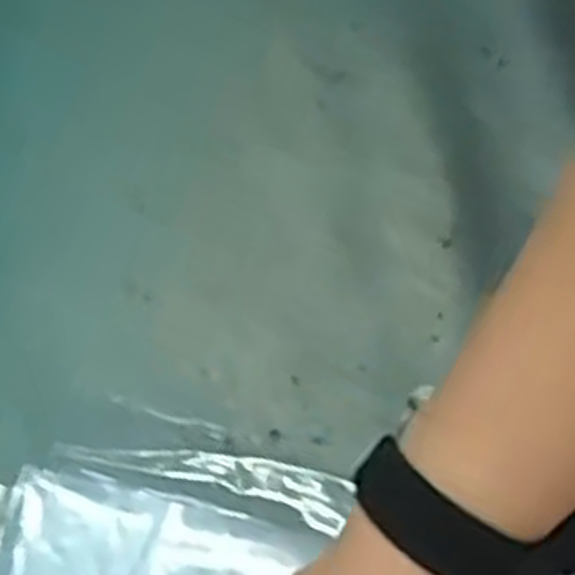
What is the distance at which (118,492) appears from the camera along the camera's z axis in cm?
52.8

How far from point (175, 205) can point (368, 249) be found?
0.109 m

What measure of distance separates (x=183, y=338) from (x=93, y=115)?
5.99 inches

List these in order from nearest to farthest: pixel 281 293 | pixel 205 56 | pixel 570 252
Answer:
1. pixel 570 252
2. pixel 281 293
3. pixel 205 56

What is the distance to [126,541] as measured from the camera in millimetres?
522

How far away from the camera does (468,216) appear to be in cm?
59.0

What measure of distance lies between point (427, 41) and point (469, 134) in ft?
0.228

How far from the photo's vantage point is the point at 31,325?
1.848 feet

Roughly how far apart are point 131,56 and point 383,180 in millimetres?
172

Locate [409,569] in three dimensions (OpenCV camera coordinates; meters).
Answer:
(0.035, 0.083, 0.337)

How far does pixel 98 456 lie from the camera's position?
1.761ft

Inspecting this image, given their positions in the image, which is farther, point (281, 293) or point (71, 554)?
point (281, 293)

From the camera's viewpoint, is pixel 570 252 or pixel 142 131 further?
pixel 142 131

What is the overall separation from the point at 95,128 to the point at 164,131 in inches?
1.59

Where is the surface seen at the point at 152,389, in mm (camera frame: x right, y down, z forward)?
(-69, 51, 547)

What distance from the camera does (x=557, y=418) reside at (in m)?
0.346

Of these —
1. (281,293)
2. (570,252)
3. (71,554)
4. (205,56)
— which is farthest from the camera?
(205,56)

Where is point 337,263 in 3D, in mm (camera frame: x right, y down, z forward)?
(26, -13, 583)

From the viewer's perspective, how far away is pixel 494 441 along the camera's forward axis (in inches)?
13.65

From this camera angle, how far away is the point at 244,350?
560mm

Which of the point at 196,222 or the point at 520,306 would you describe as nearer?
the point at 520,306

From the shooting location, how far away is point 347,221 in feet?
1.945
